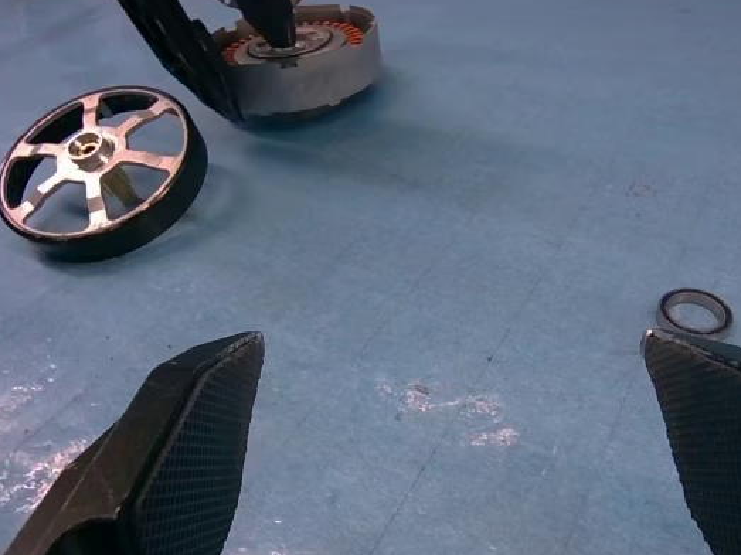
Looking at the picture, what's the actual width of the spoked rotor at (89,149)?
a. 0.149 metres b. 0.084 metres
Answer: b.
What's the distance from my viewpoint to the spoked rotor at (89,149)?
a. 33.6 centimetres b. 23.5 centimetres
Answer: b.
